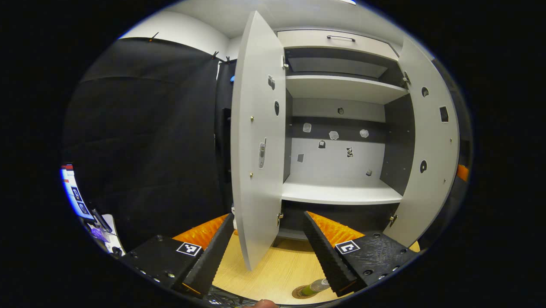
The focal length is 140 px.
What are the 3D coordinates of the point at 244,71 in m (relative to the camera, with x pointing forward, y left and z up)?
(0.155, 0.039, 0.128)

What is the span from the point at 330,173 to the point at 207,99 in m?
0.95

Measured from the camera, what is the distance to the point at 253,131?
0.20 meters

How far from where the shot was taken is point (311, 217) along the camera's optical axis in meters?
0.12

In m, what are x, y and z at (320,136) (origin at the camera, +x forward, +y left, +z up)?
(0.608, -0.218, 0.091)

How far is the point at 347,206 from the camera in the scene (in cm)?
60.5

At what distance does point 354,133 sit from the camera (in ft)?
1.83

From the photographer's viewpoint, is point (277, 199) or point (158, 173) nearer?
point (277, 199)

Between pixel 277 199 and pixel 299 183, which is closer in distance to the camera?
pixel 277 199

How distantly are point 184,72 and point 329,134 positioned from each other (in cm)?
99.9

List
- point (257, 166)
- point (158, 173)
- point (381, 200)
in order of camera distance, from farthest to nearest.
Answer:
point (158, 173)
point (381, 200)
point (257, 166)

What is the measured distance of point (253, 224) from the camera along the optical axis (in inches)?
8.67

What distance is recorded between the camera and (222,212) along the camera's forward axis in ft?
3.24

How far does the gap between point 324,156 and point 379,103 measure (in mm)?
420

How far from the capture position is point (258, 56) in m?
0.19

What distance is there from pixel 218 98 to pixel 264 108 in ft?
2.89

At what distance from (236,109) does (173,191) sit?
82.5 centimetres

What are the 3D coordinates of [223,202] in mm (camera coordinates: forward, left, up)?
(1011, 400, -451)

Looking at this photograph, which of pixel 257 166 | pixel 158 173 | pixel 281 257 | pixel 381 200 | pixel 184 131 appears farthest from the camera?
pixel 184 131

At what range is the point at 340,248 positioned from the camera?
0.06 meters

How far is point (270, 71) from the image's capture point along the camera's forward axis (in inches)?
9.70

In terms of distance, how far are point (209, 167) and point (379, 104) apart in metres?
1.12

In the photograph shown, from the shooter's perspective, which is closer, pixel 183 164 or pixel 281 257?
pixel 281 257
